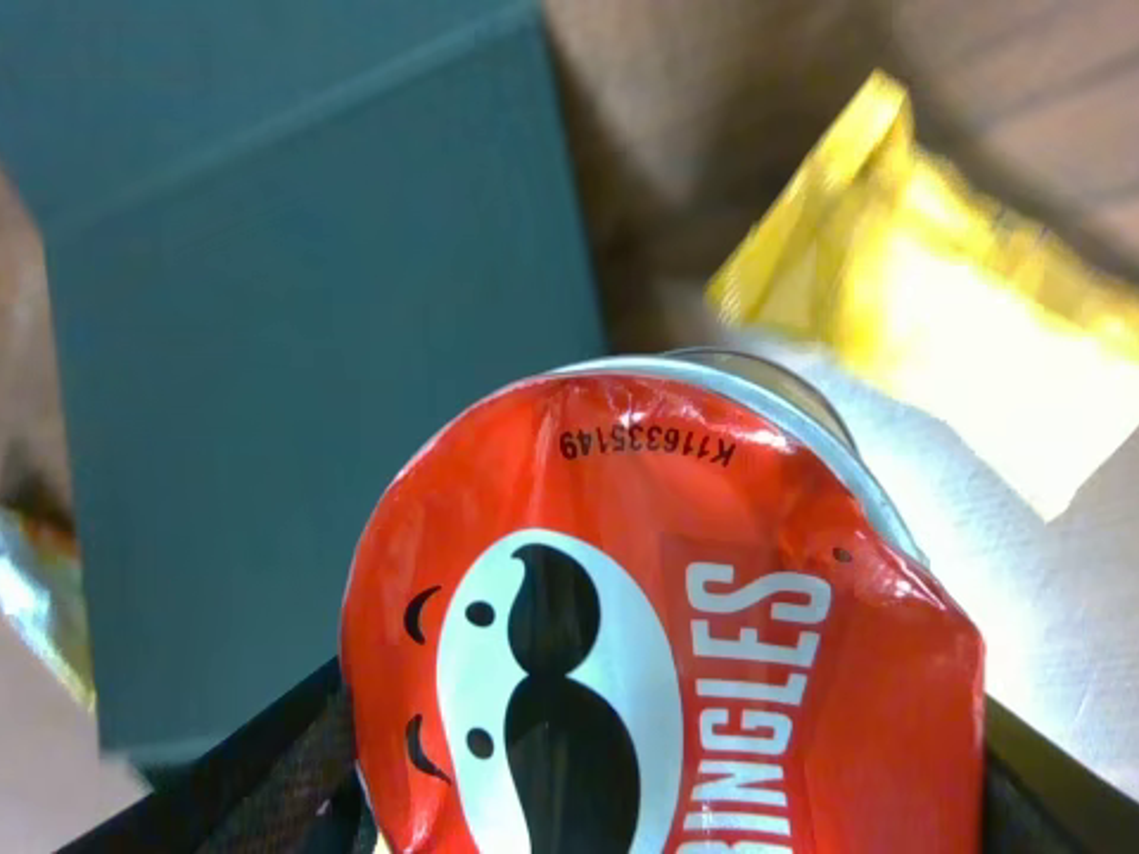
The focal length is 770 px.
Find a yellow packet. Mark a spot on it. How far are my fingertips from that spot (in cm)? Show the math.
Where the fingertips would meet: at (617, 706), depth ≈ 9.5 cm
Yellow packet: at (888, 264), depth ≈ 18.0 cm
Ahead = object depth - fingertip depth = 18.0 - 9.5 = 8.5 cm
Right of the fingertips ≈ 6.3 cm
Down from the fingertips ≈ -7.2 cm
Straight-line distance = √(ahead² + right² + down²) = √(8.5² + 6.3² + (-7.2)²) = 12.8 cm
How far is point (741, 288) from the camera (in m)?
0.199
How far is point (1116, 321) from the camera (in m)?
0.181
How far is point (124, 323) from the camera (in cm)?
25.5
